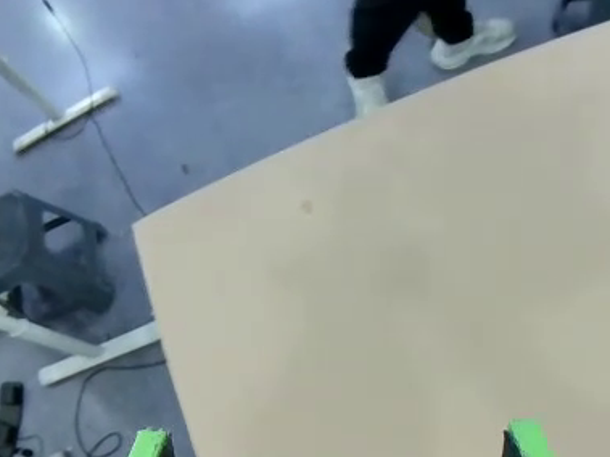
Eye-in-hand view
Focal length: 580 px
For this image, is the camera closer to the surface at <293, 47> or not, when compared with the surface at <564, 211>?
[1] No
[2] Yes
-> [1] No
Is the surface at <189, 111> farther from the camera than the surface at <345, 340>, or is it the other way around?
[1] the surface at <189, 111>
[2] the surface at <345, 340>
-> [1] the surface at <189, 111>
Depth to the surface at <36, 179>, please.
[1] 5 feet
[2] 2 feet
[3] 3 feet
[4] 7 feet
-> [4] 7 feet
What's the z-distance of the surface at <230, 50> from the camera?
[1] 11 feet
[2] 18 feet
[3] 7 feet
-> [3] 7 feet
